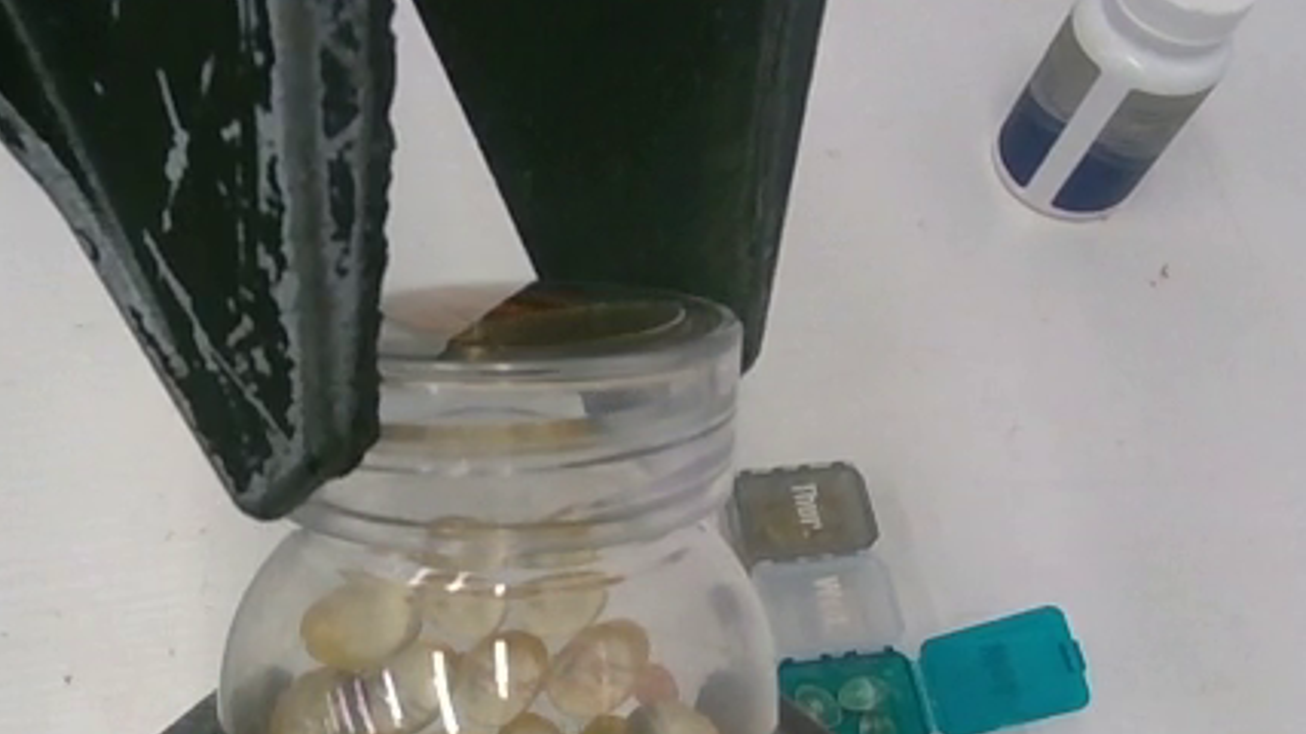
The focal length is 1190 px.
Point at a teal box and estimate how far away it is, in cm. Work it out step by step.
Pixel: (1001, 671)
Edges: (928, 692), (1082, 653)
Span in pixels = sqrt((1082 - 928)**2 + (692 - 653)**2) = 159 px
True span ~ 4.0 cm
Depth = focal length * true span / span in pixels = 1190 * 4.0 / 159 = 29.9 cm
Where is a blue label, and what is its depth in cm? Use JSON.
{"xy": [1105, 178], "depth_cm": 39.6}
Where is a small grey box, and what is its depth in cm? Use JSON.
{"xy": [802, 512], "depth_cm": 34.0}
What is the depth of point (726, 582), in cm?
9.8
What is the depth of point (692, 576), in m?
0.09
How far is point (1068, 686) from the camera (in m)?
0.30
